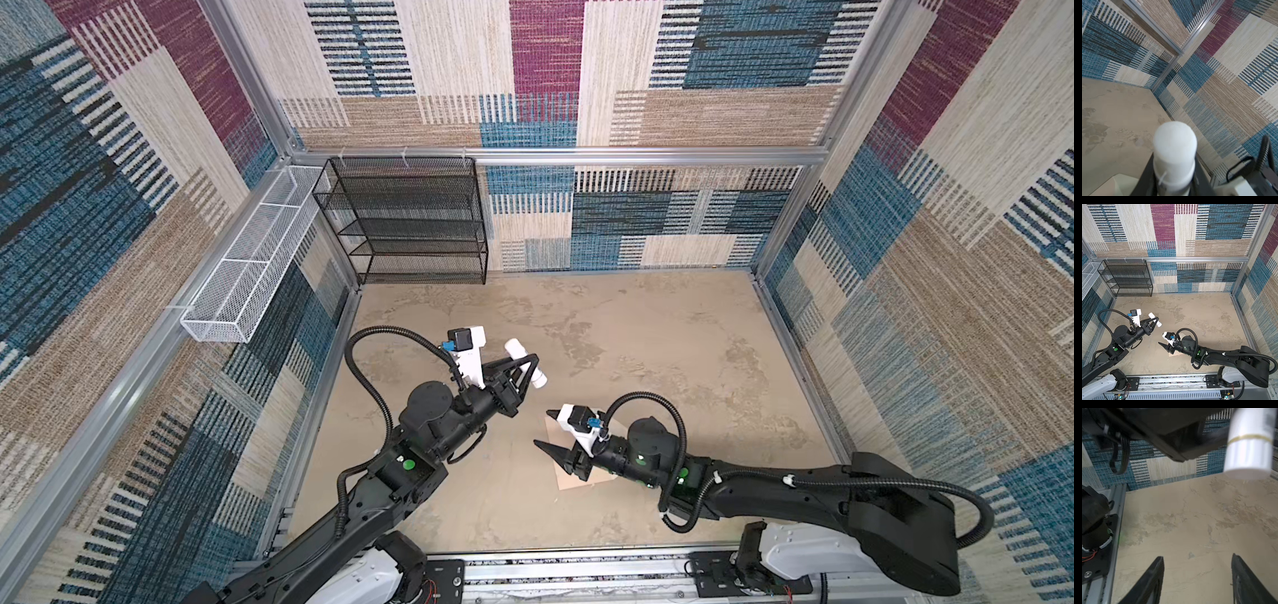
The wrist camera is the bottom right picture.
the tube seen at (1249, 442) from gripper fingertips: 8.5 centimetres
